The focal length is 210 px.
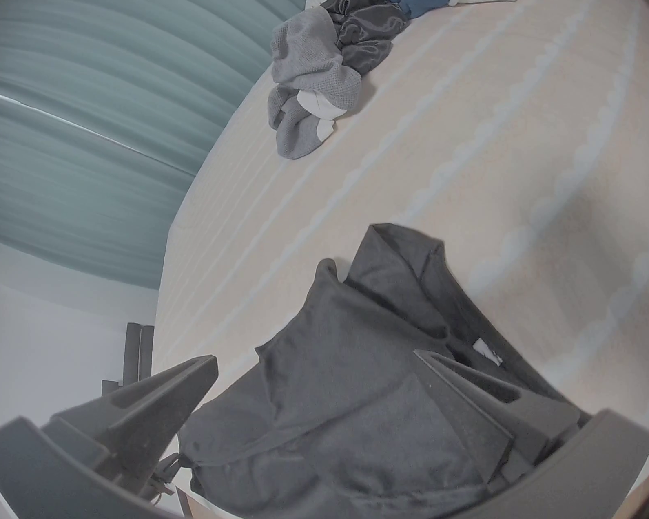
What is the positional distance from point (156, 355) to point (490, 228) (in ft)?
3.656

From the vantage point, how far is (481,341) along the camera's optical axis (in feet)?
0.362

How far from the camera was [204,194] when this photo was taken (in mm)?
705

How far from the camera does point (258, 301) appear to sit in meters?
0.279

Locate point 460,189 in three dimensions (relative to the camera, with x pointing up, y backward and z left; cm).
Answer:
(5.2, -14.3, -10.6)

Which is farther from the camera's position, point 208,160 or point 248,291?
point 208,160

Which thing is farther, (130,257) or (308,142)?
(130,257)

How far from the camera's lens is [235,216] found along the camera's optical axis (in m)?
0.410

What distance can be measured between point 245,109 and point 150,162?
822mm

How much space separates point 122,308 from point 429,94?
2.774 metres

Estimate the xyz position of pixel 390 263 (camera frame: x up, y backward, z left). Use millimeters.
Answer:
(-3, -155, -49)

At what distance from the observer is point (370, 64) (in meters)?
0.237

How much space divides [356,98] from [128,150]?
146.7cm

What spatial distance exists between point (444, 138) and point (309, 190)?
166mm

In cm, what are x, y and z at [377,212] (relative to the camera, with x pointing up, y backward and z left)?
(4.3, -19.0, -4.9)

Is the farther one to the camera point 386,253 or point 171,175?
point 171,175

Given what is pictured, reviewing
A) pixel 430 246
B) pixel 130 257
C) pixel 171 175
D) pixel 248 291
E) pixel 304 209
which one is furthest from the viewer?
pixel 130 257

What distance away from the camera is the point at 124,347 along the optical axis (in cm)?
149.5

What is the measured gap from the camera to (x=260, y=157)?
410mm

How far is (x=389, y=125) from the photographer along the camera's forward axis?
0.202 m

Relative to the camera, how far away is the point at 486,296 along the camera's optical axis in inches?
4.65

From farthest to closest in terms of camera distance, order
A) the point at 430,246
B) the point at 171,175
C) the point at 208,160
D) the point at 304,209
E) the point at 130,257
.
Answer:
1. the point at 130,257
2. the point at 171,175
3. the point at 208,160
4. the point at 304,209
5. the point at 430,246

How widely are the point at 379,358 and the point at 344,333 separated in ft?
0.116
